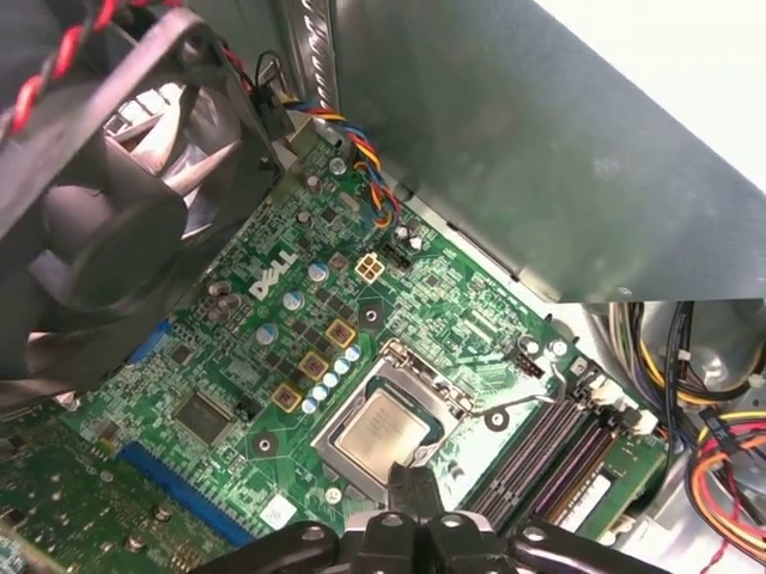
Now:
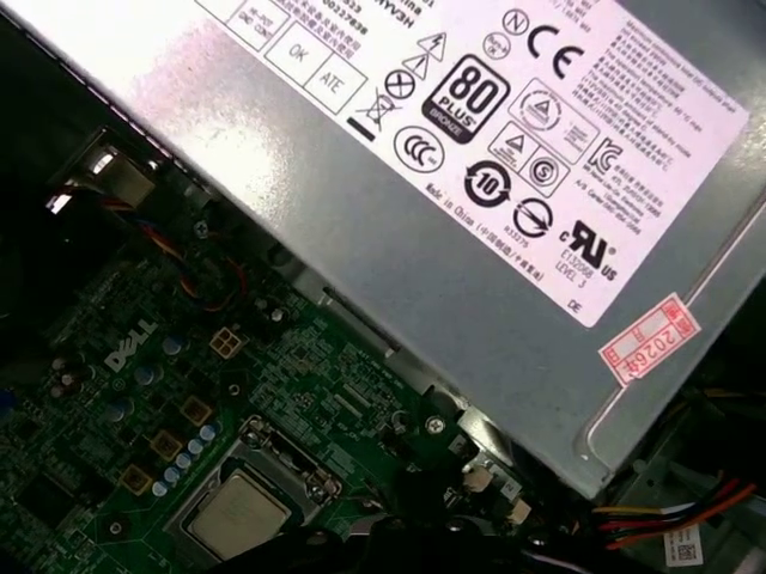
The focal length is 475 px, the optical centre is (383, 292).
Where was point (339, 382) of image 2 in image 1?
[468, 308]
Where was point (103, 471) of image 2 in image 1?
[251, 393]
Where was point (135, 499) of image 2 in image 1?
[283, 417]
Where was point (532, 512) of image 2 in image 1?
[657, 423]
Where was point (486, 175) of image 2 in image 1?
out of view
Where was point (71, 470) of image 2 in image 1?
[222, 391]
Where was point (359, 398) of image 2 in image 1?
[487, 323]
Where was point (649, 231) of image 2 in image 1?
out of view
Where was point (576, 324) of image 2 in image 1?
out of view
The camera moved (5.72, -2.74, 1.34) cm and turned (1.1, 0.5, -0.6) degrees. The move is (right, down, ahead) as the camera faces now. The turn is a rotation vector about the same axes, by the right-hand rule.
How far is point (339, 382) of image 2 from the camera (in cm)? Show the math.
Same point in image 1: (468, 308)
Lens distortion: small
Corrected for the turn = (468, 308) rotated by (-1.1, -0.5, 0.6) degrees = (464, 318)
Parallax in x = 464 - 339 = 125 px
Pixels from centre = 464 - 383 = 81 px
Depth = (focal length * move right - pixels from centre * move ahead) / parallax = (475 * 5.72 - 81 * 1.34) / 125 = (2717 - 108.54) / 125 = 2608.46 / 125 = 20.9 cm
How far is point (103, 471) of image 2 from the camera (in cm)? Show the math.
Same point in image 1: (251, 393)
Lens distortion: small
Corrected for the turn = (251, 393) rotated by (-1.1, -0.5, 0.6) degrees = (245, 401)
Parallax in x = 245 - 103 = 142 px
Pixels from centre = 245 - 383 = -138 px
Depth = (focal length * move right - pixels from centre * move ahead) / parallax = (475 * 5.72 - (-138) * 1.34) / 142 = (2717 - (-184.92)) / 142 = 2901.92 / 142 = 20.4 cm
